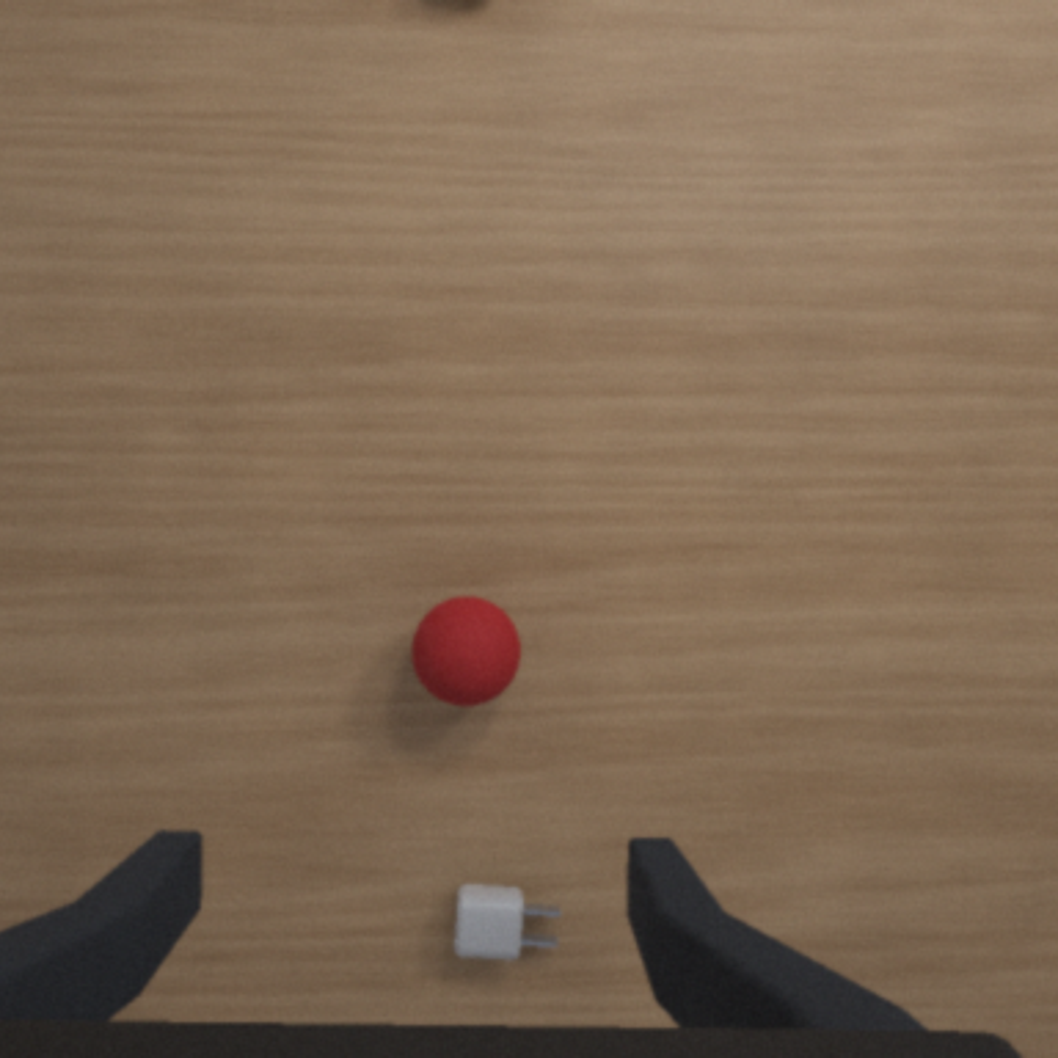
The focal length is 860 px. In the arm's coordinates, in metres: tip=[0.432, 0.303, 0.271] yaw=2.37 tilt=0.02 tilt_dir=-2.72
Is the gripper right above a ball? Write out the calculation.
Ball: pixel (467, 651)
Spot straight below the gripper: (455, 658)
Gap right in the image ≈ 0.004 m
Gap up in the image ≈ 0.003 m
Image right, in the arm's axes = (cos(yaw), sin(yaw)) = (cos(2.37), sin(2.37)) = (-0.717, 0.697)
Image up, in the arm's axes = (-sin(yaw), cos(yaw)) = (-0.697, -0.717)
Move = gap right · image right + gap up · image up = 0.004 · (-0.717, 0.697) + 0.003 · (-0.697, -0.717) = (-0.005, 0.001) m
New position = tip + move = (0.432, 0.303) + (-0.005, 0.001) = (0.427, 0.304) m
Distance to move = √((-0.005)² + 0.001²) = 0.005 m
Lined up (within 0.02 m)? 0.005 < 0.02, so yes
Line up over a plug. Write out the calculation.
Plug: pixel (497, 921)
Spot straight below the gripper: (455, 658)
Gap right in the image ≈ 0.018 m
Gap up in the image ≈ -0.109 m
Image right, in the arm's axes = (cos(yaw), sin(yaw)) = (cos(2.37), sin(2.37)) = (-0.717, 0.697)
Image up, in the arm's axes = (-sin(yaw), cos(yaw)) = (-0.697, -0.717)
Move = gap right · image right + gap up · image up = 0.018 · (-0.717, 0.697) + (-0.109) · (-0.697, -0.717) = (0.063, 0.091) m
New position = tip + move = (0.432, 0.303) + (0.063, 0.091) = (0.495, 0.394) m
Distance to move = √(0.063² + 0.091²) = 0.111 m
Lined up to begin with (within 0.02 m)? 0.111 ≥ 0.02, so no
